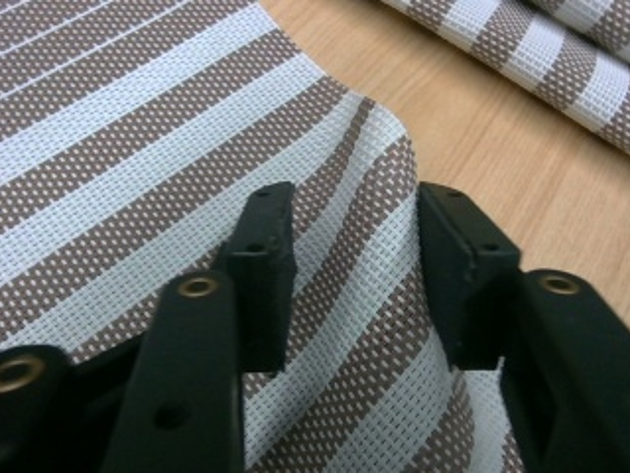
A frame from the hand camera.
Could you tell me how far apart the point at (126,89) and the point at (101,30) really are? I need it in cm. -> Looks like 2.7 centimeters.
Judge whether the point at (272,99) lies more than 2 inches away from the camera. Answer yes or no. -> Yes
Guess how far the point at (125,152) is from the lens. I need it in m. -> 0.120 meters, roughly.
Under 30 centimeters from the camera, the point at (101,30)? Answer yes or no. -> Yes
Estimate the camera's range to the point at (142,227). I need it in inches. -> Close to 4.5 inches.
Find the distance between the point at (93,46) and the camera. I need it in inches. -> Close to 5.3 inches.
